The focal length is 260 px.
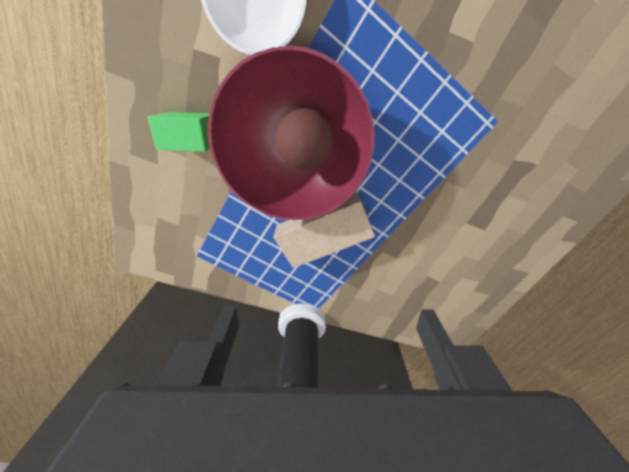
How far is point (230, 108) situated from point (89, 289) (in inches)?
72.58

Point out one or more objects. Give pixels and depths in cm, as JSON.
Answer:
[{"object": "block", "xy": [181, 132], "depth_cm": 28.7}, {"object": "bowl", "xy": [258, 117], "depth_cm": 31.6}, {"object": "box", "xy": [323, 232], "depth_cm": 36.4}, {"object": "ball", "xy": [304, 139], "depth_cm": 26.7}]

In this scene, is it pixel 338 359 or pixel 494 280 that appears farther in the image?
pixel 338 359

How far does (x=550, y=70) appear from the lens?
0.297m

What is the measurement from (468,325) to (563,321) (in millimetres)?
1782

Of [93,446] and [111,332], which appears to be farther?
[111,332]

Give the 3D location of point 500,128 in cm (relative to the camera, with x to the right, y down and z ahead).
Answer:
(23.8, -13.8, 32.9)

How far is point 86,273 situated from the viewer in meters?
1.483

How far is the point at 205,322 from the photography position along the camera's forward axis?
2.101 ft

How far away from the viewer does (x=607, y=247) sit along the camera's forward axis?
137.8 centimetres

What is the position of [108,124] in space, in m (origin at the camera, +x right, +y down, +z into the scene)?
(-0.263, -0.142, 0.329)

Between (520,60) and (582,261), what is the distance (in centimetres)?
172.2

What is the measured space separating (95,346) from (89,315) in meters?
0.323

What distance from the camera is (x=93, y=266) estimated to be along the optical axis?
1.456 m

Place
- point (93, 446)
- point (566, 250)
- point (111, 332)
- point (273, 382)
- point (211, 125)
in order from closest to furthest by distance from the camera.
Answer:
1. point (93, 446)
2. point (211, 125)
3. point (566, 250)
4. point (273, 382)
5. point (111, 332)

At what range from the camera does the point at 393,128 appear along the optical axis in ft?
1.080

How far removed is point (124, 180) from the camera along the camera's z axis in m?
0.366

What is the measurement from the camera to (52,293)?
1562mm
